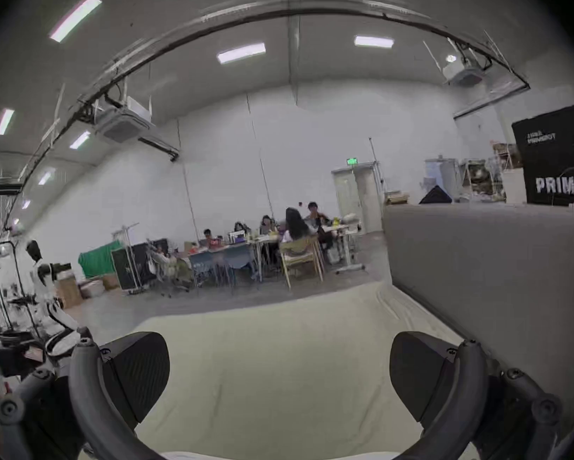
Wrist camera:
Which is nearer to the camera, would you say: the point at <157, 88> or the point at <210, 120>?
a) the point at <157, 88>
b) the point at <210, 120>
a)
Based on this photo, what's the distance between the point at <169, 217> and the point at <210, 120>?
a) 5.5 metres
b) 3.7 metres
b)
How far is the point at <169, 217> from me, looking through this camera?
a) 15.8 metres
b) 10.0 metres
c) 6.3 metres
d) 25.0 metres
c)
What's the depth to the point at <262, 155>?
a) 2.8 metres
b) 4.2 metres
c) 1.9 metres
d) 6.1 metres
d)
